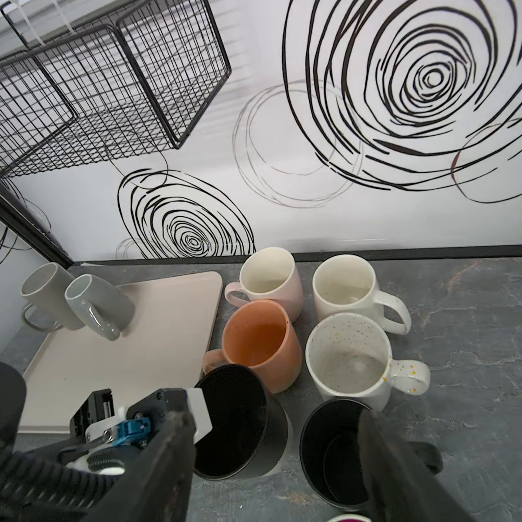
remaining TCP advance to the speckled white mug at (348, 356) ... 22.8 cm
remaining TCP advance to the orange mug at (260, 346) ... 26.4 cm
remaining TCP advance to the cream mug at (342, 284) ... 28.9 cm
remaining TCP advance to the pale pink mug at (269, 277) ... 32.7 cm
the cream mug at (342, 284) lateral offset from the jaws ... right 9.7 cm
the speckled white mug at (348, 356) side relative to gripper (left/right) ... right
sideways offset of the orange mug at (260, 346) from fingertips ... left 2.0 cm
